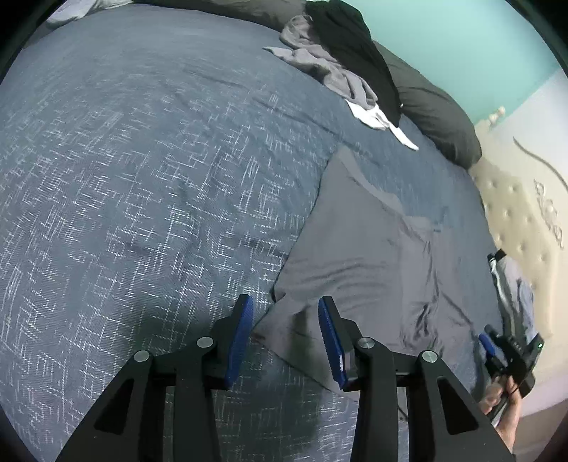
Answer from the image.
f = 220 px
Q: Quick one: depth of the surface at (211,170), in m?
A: 0.156 meters
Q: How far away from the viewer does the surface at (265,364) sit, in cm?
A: 12.5 centimeters
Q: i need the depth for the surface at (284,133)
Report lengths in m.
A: 0.221 meters
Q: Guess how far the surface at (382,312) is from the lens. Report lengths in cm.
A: 19.1 centimeters
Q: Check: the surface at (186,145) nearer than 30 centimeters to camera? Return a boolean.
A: true
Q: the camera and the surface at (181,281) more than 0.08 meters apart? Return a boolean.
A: true
